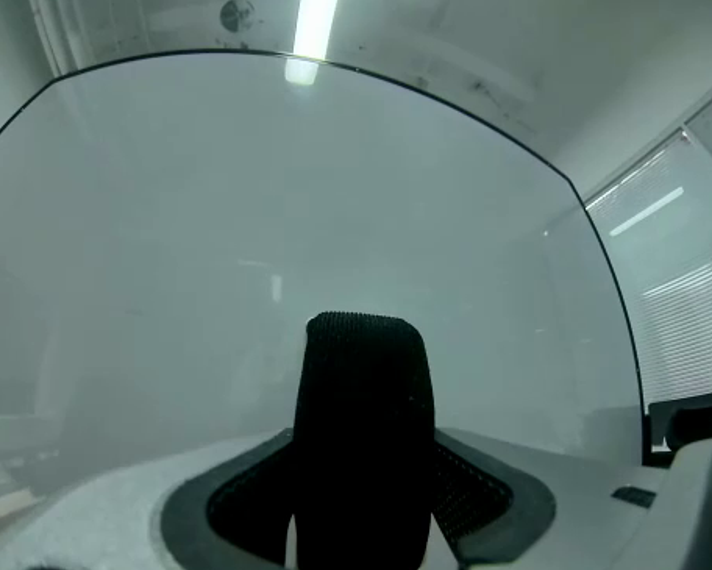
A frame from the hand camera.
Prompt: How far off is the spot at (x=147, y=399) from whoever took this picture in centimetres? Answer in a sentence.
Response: The camera's distance to the spot at (x=147, y=399) comes out to 8.4 centimetres.

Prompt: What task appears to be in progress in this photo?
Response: The gripper appears to be facing a large, blank, glossy panel, but the exact task cannot be determined from this photo alone.

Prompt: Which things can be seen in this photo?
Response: A large pale glossy panel with a dark edge, a black object with a ribbed top at the gripper, a lit ceiling light and a window with blinds are in view.

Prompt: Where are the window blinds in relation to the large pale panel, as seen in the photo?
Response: The window blinds are to the right of the large pale panel.

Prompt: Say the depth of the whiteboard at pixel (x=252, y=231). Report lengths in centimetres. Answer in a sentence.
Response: As far as I can tell, the whiteboard at pixel (x=252, y=231) is 13.9 centimetres from the camera.

